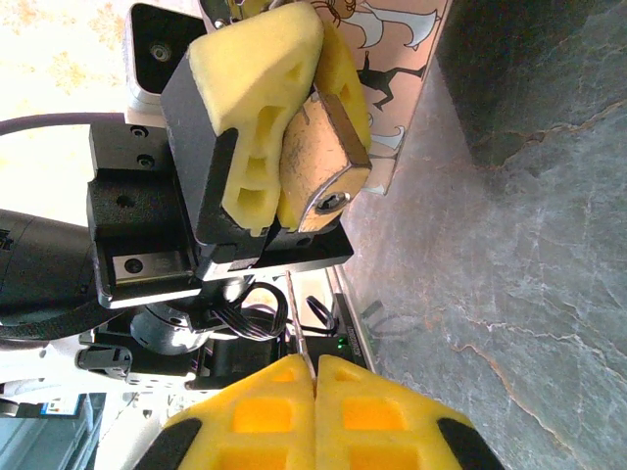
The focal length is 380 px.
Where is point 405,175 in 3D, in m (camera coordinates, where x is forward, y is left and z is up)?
(0.304, -0.070, 0.045)

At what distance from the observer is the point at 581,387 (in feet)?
0.414

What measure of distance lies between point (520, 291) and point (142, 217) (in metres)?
0.152

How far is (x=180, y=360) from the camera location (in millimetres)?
244

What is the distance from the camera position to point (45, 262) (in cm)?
16.8

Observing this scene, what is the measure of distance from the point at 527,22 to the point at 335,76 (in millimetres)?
124

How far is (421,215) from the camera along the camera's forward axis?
0.265 metres

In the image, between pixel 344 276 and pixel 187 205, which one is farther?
pixel 344 276

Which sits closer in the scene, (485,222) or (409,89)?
(409,89)

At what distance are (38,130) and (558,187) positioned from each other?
674 millimetres

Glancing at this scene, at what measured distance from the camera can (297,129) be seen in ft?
0.340

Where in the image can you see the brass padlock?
(318,171)

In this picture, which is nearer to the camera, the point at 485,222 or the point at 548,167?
the point at 548,167

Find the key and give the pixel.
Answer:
[297, 328]

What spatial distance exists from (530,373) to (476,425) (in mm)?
48

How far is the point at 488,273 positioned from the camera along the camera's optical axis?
0.183 m

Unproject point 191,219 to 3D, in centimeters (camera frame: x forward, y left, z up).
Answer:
(11.6, 3.8, 0.4)

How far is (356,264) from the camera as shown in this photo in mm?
429

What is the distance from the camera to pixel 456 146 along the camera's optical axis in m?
0.226
